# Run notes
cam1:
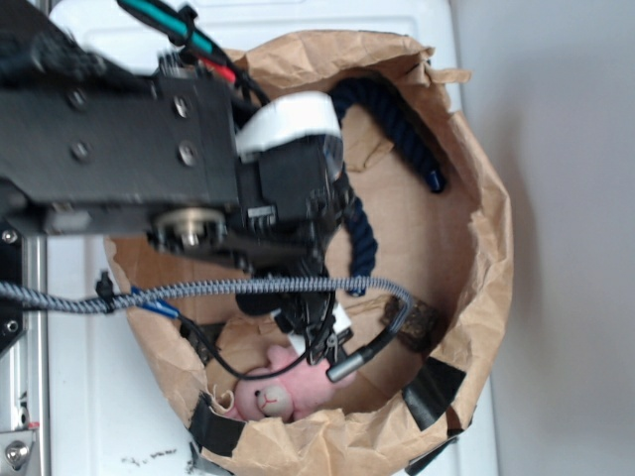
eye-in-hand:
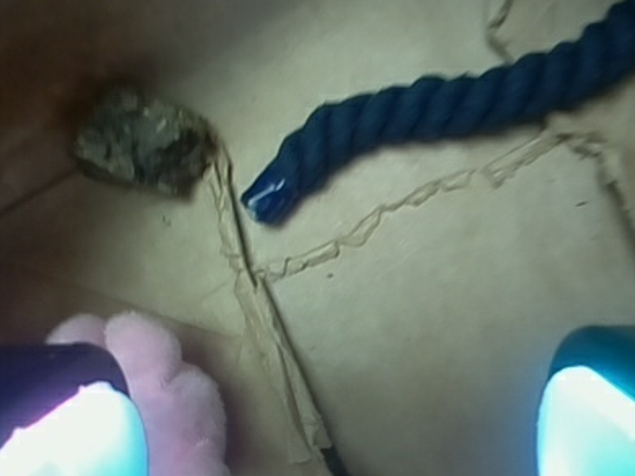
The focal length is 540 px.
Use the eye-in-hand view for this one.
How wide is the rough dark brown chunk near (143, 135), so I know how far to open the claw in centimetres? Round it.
Approximately 3 cm.
